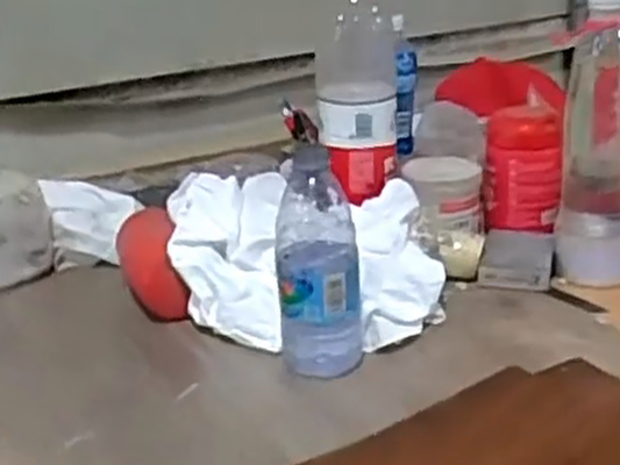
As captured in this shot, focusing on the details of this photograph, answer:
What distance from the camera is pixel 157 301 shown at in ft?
2.77

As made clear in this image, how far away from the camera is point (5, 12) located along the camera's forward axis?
4.122 ft

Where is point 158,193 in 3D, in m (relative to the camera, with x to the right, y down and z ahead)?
(-0.177, -0.046, 1.063)

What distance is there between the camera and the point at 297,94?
134.5 centimetres

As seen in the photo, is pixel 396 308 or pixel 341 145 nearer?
pixel 396 308

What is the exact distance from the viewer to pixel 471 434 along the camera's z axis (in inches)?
24.07

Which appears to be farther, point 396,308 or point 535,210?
point 535,210

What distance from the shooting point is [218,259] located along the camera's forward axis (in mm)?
829

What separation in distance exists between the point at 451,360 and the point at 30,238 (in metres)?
0.44

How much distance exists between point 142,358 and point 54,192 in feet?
0.94

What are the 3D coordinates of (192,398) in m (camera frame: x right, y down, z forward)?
(-0.096, 0.136, 0.749)

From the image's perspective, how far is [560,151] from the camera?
964 millimetres

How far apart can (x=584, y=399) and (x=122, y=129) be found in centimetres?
82.4

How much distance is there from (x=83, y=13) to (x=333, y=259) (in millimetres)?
766

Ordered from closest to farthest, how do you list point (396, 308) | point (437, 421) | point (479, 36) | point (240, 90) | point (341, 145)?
point (437, 421), point (396, 308), point (341, 145), point (240, 90), point (479, 36)

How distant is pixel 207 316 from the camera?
2.699 ft

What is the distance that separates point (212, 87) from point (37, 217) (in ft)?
1.49

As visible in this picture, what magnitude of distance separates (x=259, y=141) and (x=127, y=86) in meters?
0.22

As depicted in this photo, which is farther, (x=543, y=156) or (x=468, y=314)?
(x=543, y=156)

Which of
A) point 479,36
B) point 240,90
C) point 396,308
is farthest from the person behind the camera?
point 479,36

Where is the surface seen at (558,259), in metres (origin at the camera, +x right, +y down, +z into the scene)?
(0.255, 0.028, 0.938)

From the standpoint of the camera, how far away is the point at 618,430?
619mm

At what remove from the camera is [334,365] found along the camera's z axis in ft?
2.52
